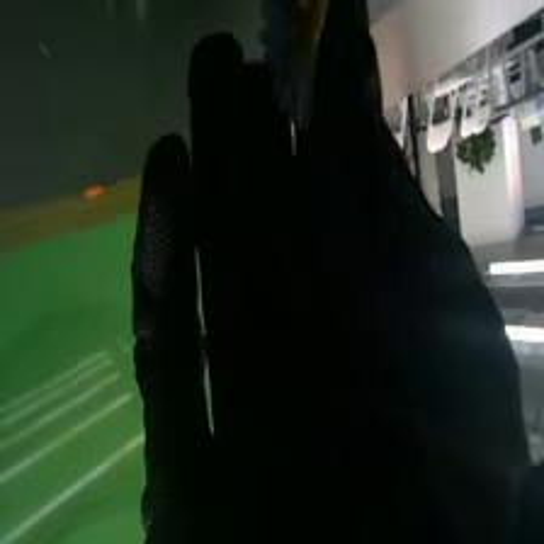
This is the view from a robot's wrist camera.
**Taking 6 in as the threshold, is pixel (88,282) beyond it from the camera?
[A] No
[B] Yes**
B

